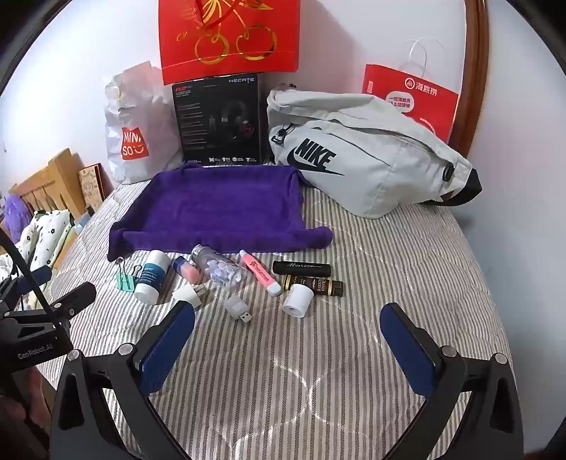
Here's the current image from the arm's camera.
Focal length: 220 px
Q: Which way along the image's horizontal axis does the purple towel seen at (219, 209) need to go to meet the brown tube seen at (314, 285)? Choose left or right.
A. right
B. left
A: A
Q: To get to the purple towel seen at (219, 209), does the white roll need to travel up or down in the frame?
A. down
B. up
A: B
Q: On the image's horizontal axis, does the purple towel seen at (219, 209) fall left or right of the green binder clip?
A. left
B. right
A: B
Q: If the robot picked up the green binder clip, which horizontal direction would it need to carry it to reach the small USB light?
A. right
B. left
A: A
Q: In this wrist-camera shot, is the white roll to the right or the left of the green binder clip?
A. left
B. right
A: B
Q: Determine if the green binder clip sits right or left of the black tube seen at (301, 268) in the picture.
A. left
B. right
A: A
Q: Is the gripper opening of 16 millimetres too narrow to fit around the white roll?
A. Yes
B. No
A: A
